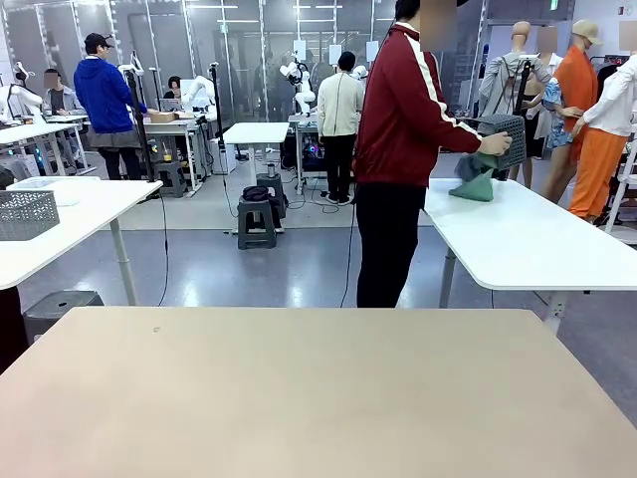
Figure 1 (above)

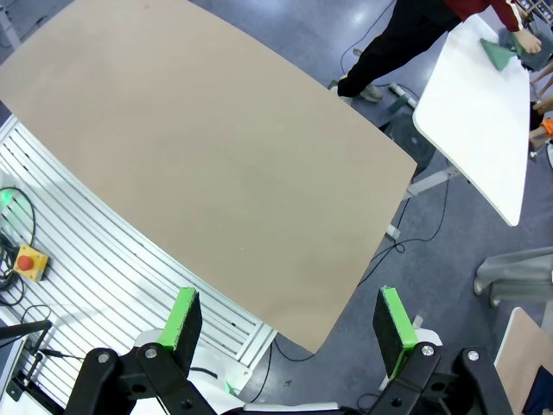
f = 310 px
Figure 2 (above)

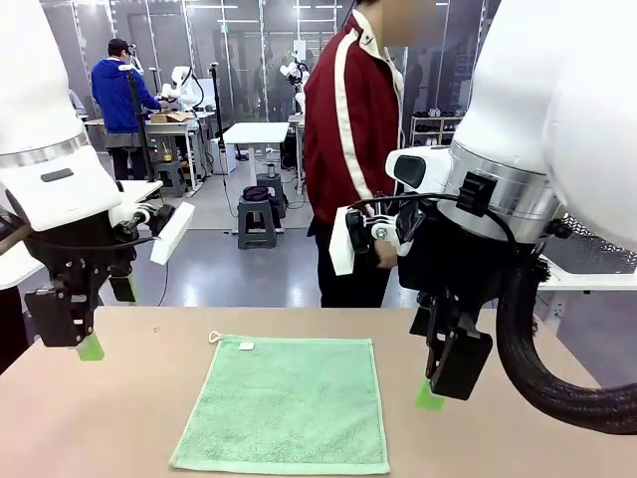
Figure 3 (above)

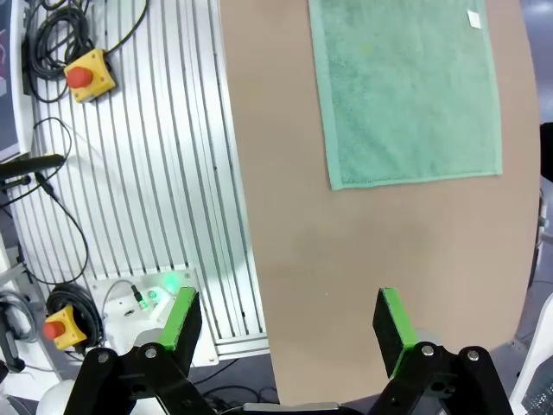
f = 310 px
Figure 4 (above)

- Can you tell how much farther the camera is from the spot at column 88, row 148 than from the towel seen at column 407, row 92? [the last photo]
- 0.100 m
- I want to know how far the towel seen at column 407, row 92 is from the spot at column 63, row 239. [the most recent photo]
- 0.703 m
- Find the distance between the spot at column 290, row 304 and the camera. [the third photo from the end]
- 0.669 m
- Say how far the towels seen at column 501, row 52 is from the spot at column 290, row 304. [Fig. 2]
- 1.516 m
